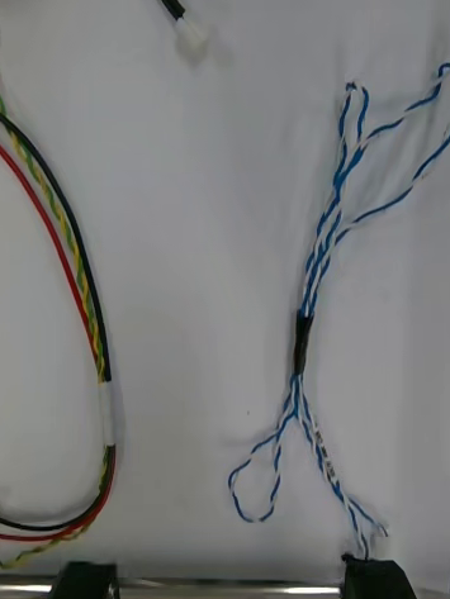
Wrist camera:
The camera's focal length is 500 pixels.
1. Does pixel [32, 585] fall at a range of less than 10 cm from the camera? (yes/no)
no
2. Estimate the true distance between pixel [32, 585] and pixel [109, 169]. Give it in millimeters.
166 mm
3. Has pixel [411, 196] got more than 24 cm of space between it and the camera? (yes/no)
no
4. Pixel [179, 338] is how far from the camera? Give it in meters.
0.162 m
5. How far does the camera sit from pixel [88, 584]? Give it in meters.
0.091 m
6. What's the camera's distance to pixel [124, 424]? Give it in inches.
6.8 in
